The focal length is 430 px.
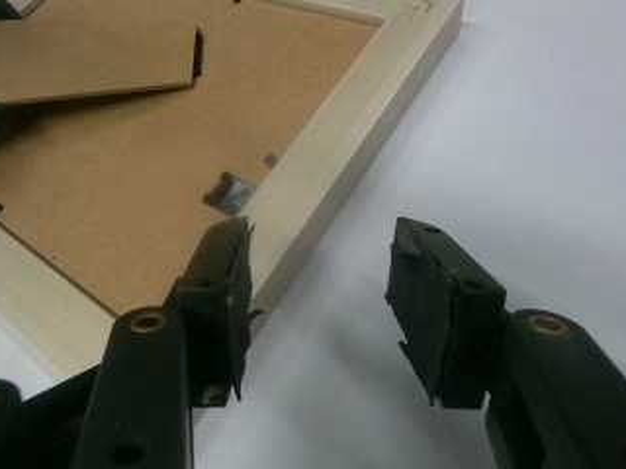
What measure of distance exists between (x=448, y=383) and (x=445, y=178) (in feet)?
0.32

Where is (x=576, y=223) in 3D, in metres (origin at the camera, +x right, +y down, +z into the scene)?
(0.084, -0.003, 0.144)

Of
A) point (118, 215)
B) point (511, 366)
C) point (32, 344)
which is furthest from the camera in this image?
point (118, 215)

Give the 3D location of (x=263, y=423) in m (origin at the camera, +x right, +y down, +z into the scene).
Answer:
(-0.015, 0.057, 0.128)

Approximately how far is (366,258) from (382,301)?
16mm

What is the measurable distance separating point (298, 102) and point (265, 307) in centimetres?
8.2

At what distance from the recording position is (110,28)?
19.3 centimetres

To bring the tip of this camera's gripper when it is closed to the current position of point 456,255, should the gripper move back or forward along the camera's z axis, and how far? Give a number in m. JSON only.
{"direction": "back", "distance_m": 0.030}

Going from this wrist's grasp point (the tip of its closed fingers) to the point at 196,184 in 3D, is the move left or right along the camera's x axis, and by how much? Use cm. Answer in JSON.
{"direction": "left", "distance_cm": 4.3}

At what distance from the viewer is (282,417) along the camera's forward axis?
128mm

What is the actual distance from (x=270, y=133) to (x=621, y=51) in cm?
14.0

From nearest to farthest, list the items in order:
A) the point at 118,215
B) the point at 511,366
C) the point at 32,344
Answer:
the point at 511,366 → the point at 32,344 → the point at 118,215

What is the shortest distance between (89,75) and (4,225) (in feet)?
0.24

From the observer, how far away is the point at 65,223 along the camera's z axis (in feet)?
0.52

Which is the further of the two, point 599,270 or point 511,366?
point 599,270

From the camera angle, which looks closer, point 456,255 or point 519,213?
point 456,255

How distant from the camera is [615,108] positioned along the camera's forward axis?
16.3 cm

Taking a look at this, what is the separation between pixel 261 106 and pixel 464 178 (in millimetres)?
82

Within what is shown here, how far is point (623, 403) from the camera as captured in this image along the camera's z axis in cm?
5.5

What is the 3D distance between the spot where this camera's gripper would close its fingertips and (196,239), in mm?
46

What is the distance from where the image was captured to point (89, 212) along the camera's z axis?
158 mm

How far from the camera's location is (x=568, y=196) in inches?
5.86

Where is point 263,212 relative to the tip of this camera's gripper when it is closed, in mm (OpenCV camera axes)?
(-16, -14, 28)

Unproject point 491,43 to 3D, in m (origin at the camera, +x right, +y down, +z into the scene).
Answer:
(0.076, -0.081, 0.187)

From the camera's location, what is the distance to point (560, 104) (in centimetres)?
16.7

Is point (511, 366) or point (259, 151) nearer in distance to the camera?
point (511, 366)

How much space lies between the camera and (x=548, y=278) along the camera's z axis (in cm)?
13.7
